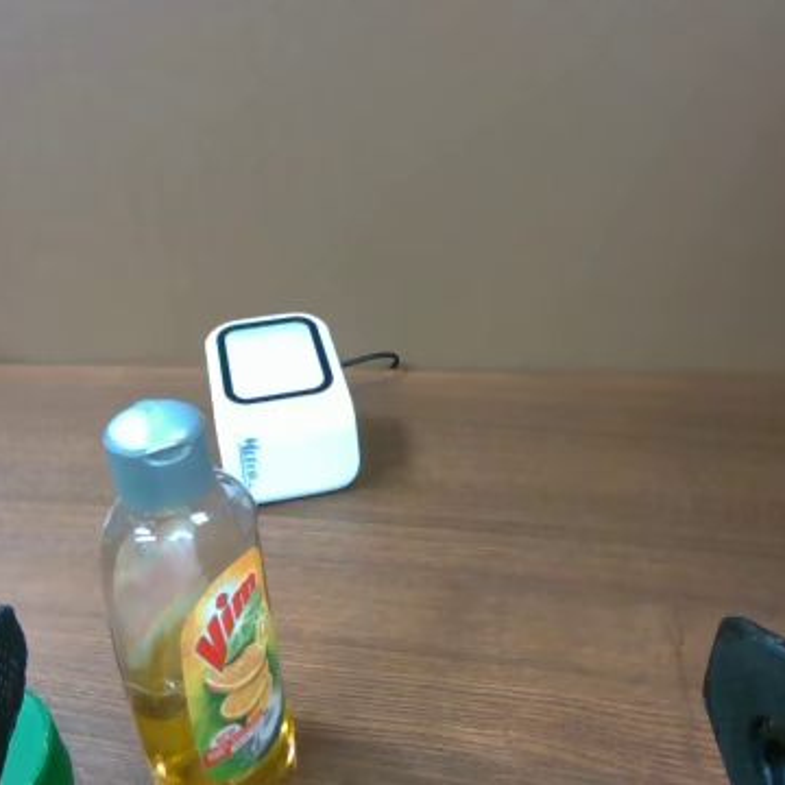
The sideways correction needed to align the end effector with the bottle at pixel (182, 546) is 6.0 cm to the left.
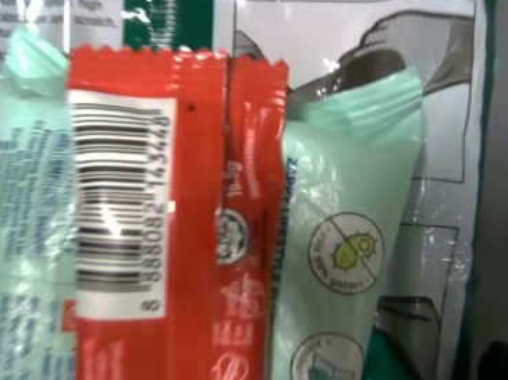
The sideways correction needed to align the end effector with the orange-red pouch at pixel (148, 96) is 1.3 cm to the left.
